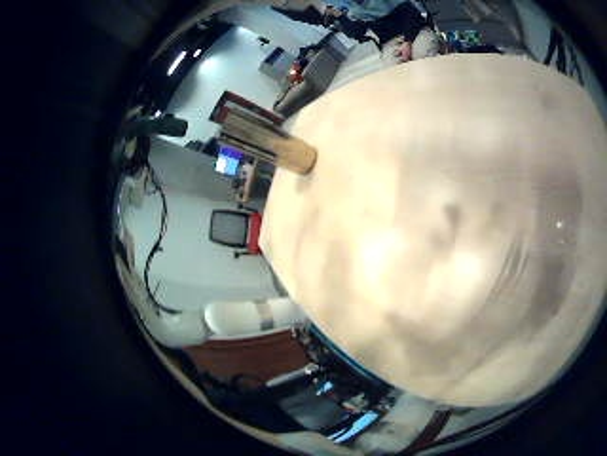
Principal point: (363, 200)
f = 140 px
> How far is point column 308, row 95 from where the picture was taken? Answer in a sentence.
Point column 308, row 95 lies at roughly 95.0 in from the camera.
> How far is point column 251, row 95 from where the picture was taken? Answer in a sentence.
Point column 251, row 95 lies at roughly 92.4 in from the camera.
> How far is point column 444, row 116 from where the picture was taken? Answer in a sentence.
Point column 444, row 116 lies at roughly 8.4 in from the camera.
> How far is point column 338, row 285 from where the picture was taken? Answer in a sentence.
Point column 338, row 285 lies at roughly 10.6 in from the camera.
